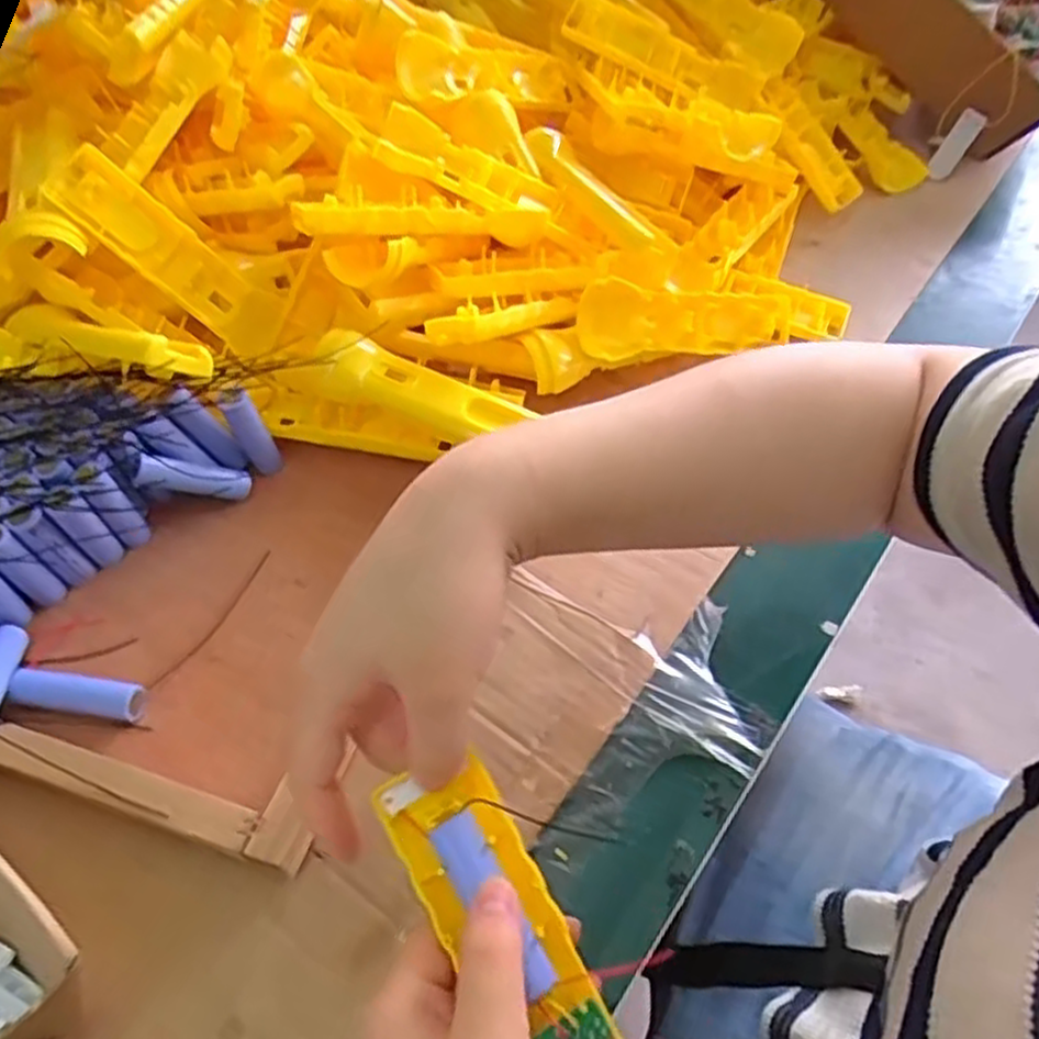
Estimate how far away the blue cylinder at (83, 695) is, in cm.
42.4
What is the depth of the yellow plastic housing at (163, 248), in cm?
52.3
